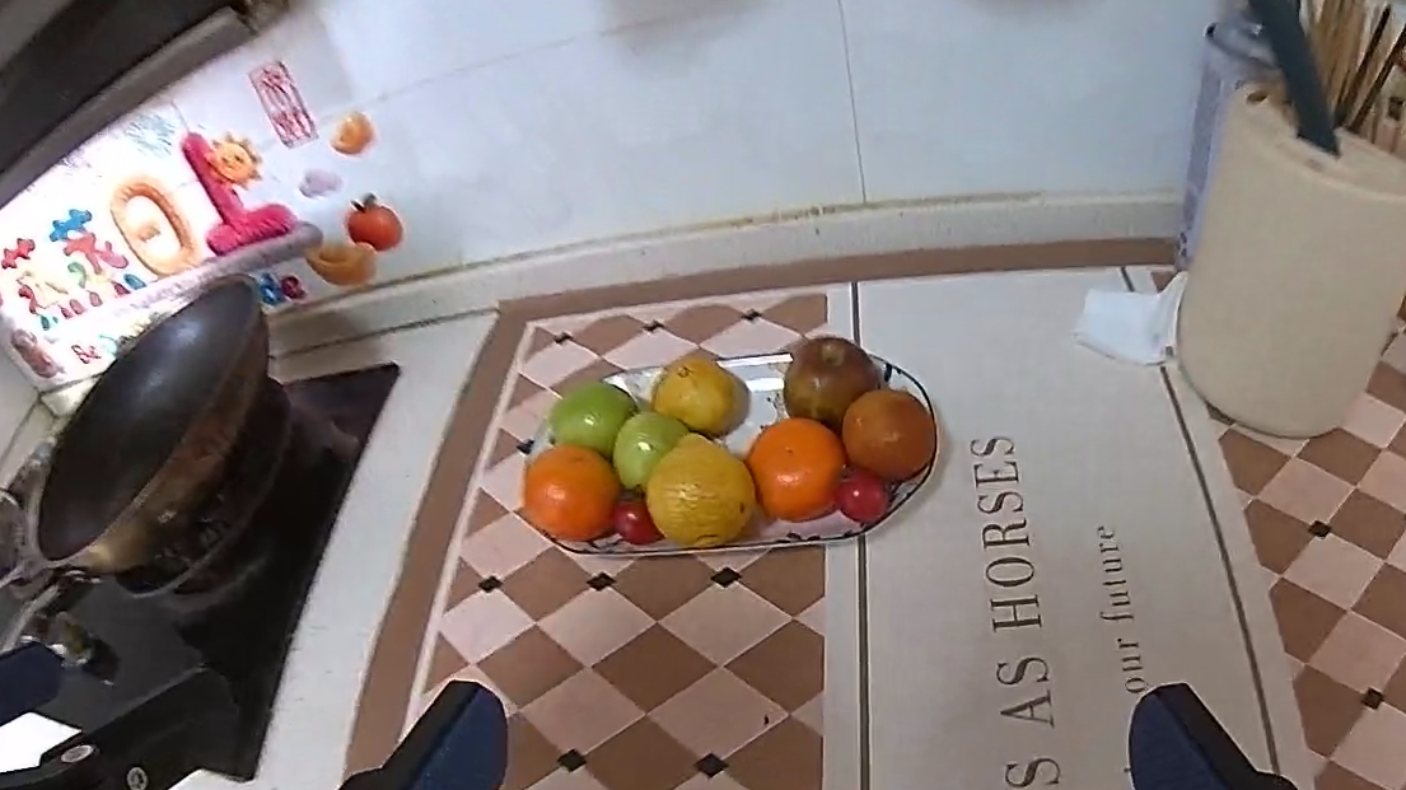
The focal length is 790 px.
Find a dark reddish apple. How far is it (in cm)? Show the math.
Pixel: (831, 375)
Edges: (791, 416), (860, 347)
Size in pixels = sqrt((860 - 791)^2 + (416 - 347)^2) = 98 px
Physical size: about 6.3 cm
Depth = focal length * physical size / size in pixels = 790 * 6.3 / 98 = 50.8 cm
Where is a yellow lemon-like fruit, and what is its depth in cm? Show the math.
Pixel: (701, 492)
Edges: (662, 457), (742, 537)
Size in pixels = sqrt((742 - 662)^2 + (537 - 457)^2) = 113 px
Physical size: about 6.6 cm
Depth = focal length * physical size / size in pixels = 790 * 6.6 / 113 = 46.1 cm
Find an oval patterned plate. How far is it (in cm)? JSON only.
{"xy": [907, 484], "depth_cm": 48.1}
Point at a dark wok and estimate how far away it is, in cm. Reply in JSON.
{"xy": [154, 420], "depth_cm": 57.0}
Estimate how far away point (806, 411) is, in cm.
49.9
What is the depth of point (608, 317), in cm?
66.9
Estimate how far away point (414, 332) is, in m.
0.708
